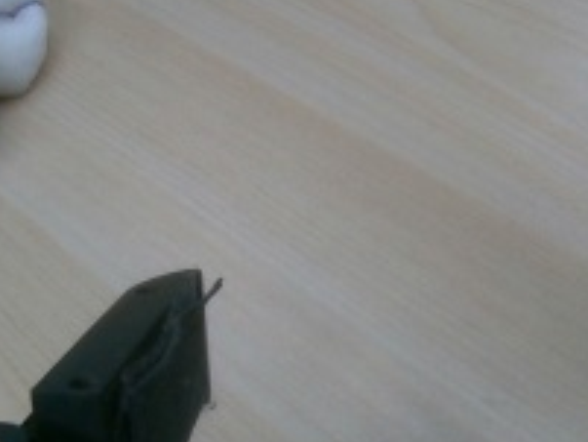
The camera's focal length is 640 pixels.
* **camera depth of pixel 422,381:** 14.2 cm
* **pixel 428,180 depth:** 17.8 cm
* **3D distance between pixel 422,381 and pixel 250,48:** 13.0 cm
